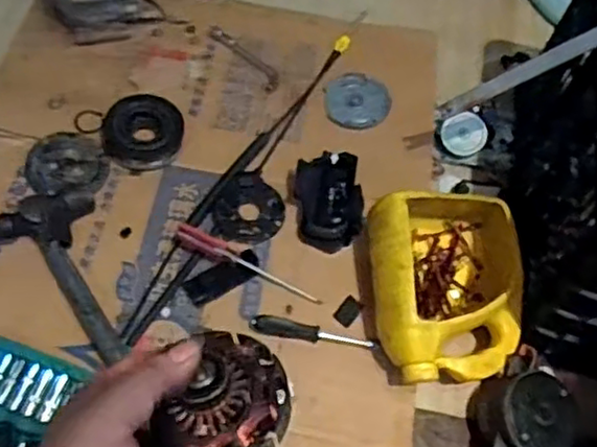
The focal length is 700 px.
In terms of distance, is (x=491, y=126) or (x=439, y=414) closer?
(x=439, y=414)

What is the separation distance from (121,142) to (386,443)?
1.738 feet

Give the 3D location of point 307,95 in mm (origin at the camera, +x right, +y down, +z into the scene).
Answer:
(14, -193, 1057)

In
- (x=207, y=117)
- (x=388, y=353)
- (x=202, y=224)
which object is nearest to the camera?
(x=388, y=353)

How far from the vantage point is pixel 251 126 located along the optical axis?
1028 millimetres

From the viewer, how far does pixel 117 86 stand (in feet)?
3.447

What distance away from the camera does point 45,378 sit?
79.1 centimetres

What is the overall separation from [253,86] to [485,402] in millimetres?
571

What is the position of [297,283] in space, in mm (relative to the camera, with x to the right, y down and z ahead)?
(-1, 77, 894)

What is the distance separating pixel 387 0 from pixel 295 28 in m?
0.204

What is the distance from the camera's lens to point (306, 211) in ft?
2.990

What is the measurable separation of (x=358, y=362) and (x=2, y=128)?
0.576 metres

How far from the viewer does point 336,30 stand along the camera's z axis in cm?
113.2

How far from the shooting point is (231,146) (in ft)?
3.287

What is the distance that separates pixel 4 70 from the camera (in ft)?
3.356

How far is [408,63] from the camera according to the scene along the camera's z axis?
109.1 centimetres

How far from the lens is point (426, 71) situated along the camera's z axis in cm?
108.2

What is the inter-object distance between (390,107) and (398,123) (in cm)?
3.1

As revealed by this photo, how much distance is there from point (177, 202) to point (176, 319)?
0.568 feet

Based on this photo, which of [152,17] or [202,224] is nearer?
[202,224]

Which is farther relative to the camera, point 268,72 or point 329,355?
point 268,72

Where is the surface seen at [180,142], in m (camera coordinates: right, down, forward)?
(-0.167, -0.115, 0.993)

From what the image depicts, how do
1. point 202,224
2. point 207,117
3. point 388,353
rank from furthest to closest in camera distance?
point 207,117 > point 202,224 > point 388,353
